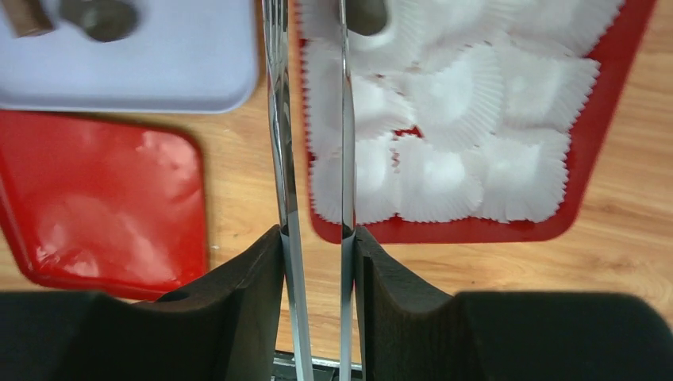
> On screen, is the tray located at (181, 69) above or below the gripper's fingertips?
In the 2D image, the tray located at (181, 69) is above the gripper's fingertips.
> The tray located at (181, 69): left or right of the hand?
Left, that's it.
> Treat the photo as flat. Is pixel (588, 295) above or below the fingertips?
In the photo, pixel (588, 295) is below the fingertips.
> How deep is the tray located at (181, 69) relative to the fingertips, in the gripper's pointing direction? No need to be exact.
Around 14cm forward.
